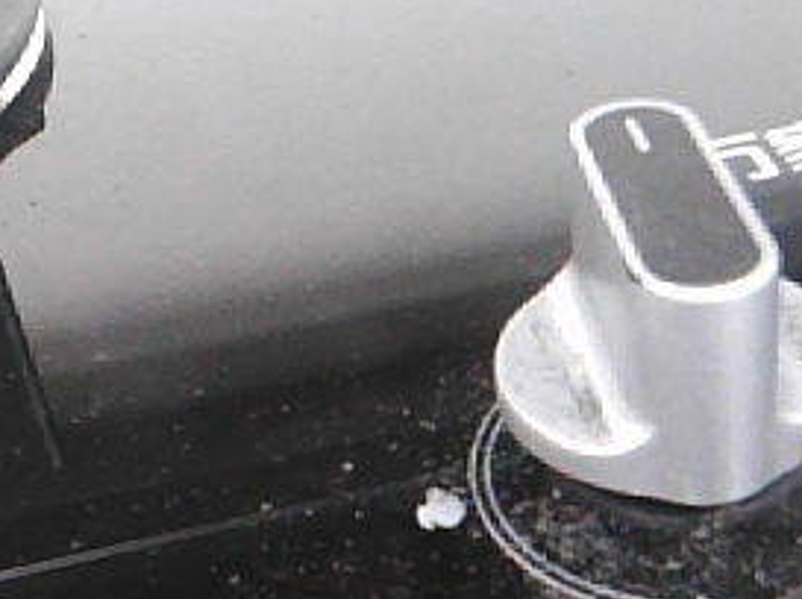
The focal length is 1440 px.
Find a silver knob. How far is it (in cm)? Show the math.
Pixel: (677, 377)
Edges: (632, 490), (736, 184)
Span in the image = √((736 − 632)² + (490 − 184)²) = 323 px
Actual span ≈ 3.7 cm
Depth = focal length × actual span / span in the image = 1440 × 3.7 / 323 = 16.5 cm
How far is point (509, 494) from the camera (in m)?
0.189
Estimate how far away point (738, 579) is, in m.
0.172
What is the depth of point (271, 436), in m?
0.206
